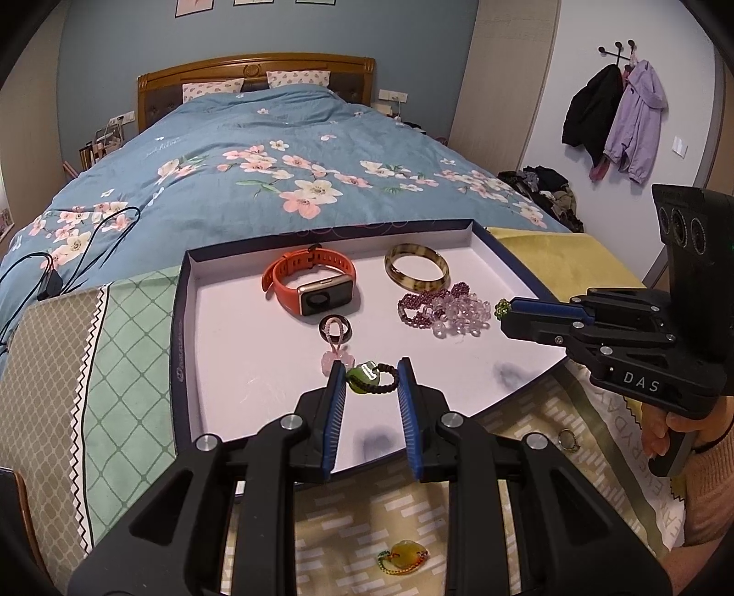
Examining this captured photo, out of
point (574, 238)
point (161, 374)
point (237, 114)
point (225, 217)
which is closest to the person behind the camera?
point (161, 374)

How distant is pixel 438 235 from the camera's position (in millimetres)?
293

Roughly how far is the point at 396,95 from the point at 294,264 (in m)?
2.351

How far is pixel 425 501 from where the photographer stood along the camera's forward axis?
12.1 cm

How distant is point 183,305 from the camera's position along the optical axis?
0.165m

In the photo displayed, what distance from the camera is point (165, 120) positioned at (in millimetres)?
1061

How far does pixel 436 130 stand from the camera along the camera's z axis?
2250 mm

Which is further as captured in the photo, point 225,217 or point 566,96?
point 566,96

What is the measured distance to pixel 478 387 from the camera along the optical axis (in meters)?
0.180

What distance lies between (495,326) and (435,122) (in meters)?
2.575

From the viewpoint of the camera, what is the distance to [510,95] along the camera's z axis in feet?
4.987

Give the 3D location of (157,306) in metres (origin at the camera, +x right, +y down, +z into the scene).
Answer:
(-0.175, 0.009, 0.184)

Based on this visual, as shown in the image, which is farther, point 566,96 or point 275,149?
point 566,96

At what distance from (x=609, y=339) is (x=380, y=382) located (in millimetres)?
119

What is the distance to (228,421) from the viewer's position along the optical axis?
5.40 inches

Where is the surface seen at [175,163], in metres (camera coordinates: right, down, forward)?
(-0.515, -0.348, 0.555)

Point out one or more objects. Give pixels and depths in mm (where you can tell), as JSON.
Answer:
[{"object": "tray", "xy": [184, 339], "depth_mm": 153}, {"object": "beads", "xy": [443, 310], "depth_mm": 221}, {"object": "cloth", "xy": [349, 518], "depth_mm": 111}, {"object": "bangle", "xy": [416, 274]}, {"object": "bed", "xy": [257, 151], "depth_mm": 620}, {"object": "ring", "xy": [336, 327]}]

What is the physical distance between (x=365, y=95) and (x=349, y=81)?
18.0 centimetres
